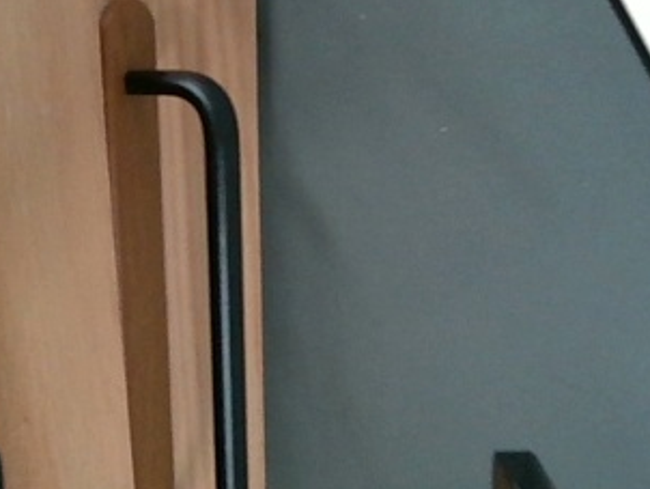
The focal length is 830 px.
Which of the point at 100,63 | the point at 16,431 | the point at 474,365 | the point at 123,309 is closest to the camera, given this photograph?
the point at 16,431

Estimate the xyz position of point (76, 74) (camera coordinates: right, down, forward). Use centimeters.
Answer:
(-6.5, -4.5, 21.2)

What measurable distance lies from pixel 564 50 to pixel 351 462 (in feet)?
0.699

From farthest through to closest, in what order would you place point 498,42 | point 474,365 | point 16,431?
point 474,365
point 498,42
point 16,431

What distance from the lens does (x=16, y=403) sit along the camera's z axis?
0.193 metres

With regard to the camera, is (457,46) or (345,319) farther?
(345,319)

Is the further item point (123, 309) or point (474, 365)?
point (474, 365)

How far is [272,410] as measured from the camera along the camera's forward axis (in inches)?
16.16

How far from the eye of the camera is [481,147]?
0.349 m

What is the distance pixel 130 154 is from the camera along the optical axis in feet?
0.797

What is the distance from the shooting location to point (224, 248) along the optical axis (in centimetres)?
24.8

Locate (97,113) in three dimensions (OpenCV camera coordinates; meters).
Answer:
(-0.062, -0.036, 0.224)

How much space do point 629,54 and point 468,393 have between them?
0.528ft

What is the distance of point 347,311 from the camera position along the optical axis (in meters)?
0.386

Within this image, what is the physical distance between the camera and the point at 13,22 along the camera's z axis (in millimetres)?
185

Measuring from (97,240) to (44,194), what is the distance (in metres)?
0.029

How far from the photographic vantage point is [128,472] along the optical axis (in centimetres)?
25.4

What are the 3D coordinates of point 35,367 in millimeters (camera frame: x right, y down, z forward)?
(-70, 30, 200)

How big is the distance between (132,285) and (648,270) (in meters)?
0.211

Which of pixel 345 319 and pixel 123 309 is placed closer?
pixel 123 309

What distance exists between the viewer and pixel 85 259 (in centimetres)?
22.1

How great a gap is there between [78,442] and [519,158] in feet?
0.691

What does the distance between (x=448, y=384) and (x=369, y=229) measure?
0.258 ft
